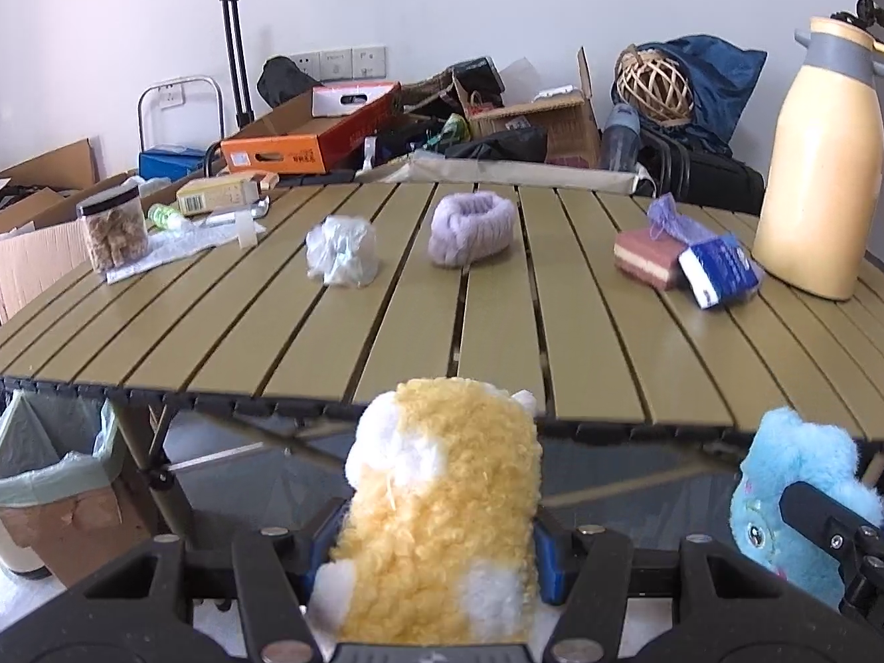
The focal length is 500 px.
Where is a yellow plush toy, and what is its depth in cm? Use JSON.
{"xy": [438, 528], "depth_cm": 10.8}
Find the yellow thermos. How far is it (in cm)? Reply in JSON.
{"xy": [827, 176], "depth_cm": 35.9}
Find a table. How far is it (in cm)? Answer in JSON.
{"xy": [505, 335], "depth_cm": 35.2}
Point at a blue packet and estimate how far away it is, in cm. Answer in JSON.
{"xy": [720, 272], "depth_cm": 37.6}
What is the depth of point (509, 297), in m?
0.402
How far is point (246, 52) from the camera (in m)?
1.068
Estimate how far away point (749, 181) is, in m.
0.817
